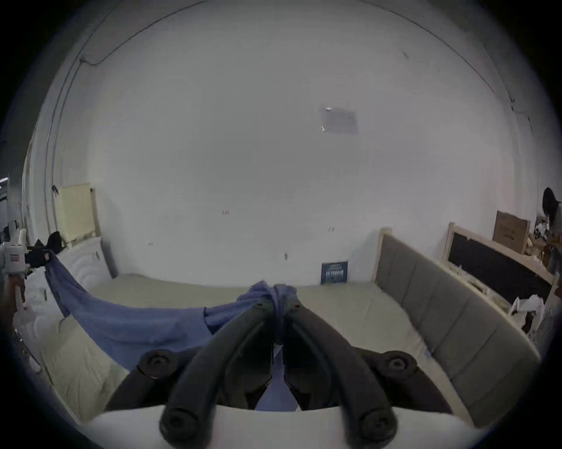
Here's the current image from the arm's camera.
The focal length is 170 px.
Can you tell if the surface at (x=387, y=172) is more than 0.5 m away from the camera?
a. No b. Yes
b
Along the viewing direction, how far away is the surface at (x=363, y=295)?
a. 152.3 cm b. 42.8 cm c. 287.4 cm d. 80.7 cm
d
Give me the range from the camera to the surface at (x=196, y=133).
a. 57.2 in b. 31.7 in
b
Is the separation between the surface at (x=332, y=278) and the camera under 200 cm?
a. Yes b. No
a
